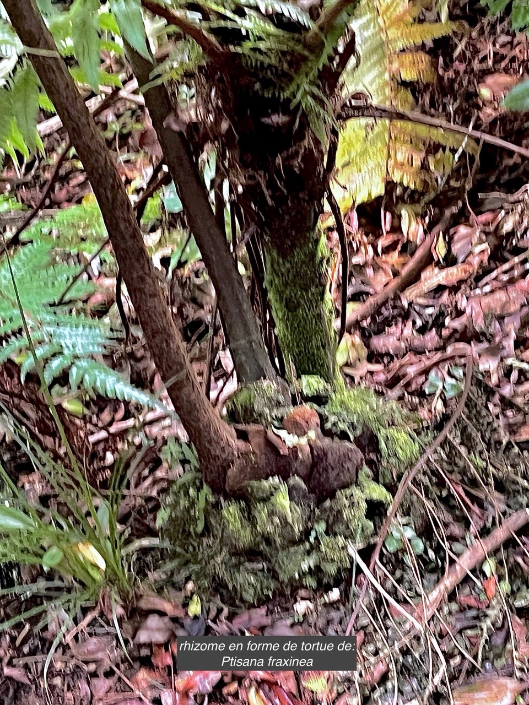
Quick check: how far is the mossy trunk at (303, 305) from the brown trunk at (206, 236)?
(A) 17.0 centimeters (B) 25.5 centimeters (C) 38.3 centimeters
A
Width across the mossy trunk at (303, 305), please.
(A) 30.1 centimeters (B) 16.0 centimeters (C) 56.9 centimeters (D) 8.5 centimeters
D
